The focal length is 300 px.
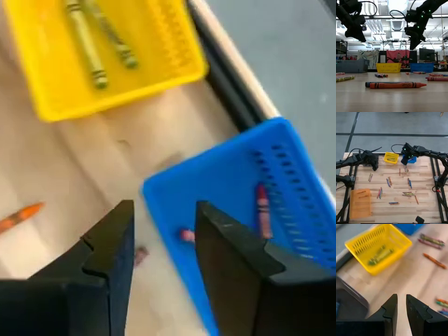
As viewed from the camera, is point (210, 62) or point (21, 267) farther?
point (210, 62)

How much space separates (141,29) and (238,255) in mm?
232

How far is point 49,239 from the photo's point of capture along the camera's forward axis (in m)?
0.228

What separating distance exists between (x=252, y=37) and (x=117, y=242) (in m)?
1.307

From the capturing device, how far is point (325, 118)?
1240 millimetres

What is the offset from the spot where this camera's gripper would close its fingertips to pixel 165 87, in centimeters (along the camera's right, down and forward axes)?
(-0.4, -7.1, 8.9)

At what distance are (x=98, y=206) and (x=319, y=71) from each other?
128.8 centimetres

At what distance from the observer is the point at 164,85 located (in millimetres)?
199

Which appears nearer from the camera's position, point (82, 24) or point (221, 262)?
point (221, 262)

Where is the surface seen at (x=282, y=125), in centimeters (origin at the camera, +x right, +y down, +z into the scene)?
(7.7, -2.9, 21.4)

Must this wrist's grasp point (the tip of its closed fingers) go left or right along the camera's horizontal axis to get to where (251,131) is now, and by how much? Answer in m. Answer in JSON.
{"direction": "right", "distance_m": 0.053}

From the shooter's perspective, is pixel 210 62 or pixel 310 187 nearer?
pixel 310 187

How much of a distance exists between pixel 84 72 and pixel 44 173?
88 millimetres

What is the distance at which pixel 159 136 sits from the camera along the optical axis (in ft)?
0.834

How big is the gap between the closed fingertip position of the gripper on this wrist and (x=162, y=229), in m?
0.082

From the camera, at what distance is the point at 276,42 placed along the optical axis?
4.052 ft

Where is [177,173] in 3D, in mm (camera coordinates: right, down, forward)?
(5, 3, 195)

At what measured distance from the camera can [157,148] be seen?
0.253 meters

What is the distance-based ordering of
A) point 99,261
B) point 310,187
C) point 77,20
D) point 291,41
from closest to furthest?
point 99,261 → point 310,187 → point 77,20 → point 291,41

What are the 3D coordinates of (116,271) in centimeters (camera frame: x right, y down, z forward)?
(-1.1, 2.1, 6.2)

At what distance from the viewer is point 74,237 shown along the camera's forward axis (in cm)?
23.2

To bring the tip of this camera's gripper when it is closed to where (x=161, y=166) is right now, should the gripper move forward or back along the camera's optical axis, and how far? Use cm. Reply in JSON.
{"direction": "forward", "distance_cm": 14.2}

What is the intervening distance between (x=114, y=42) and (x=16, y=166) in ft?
0.417

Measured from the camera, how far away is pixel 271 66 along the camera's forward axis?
121.7 centimetres

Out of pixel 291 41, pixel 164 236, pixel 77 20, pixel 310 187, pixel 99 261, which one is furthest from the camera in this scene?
pixel 291 41

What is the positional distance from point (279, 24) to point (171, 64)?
121.0cm

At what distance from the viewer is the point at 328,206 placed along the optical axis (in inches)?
8.36
